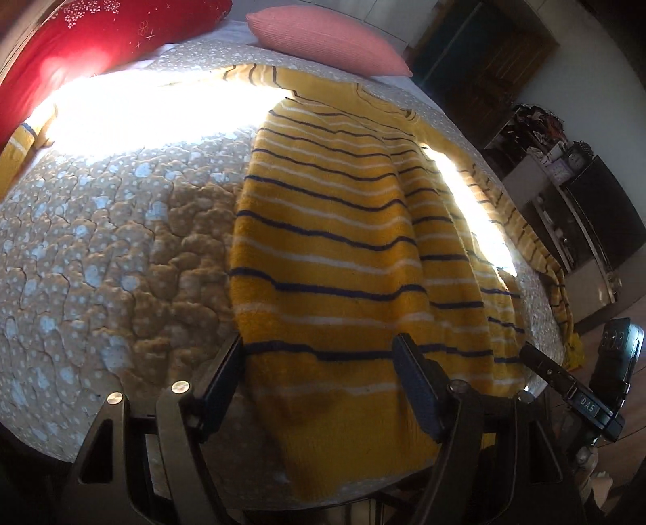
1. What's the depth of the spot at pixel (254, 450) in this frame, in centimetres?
The spot at pixel (254, 450) sits about 9.2 centimetres away.
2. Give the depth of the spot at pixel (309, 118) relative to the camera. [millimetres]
Close to 247 millimetres.
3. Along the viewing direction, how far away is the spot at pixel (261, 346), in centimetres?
I'd say 10.7 centimetres.
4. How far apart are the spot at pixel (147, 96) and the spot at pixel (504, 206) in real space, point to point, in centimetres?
My estimate is 61.3 centimetres.
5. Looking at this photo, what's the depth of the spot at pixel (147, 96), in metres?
It's roughly 0.189 metres from the lens.
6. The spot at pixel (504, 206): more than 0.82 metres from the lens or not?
No.
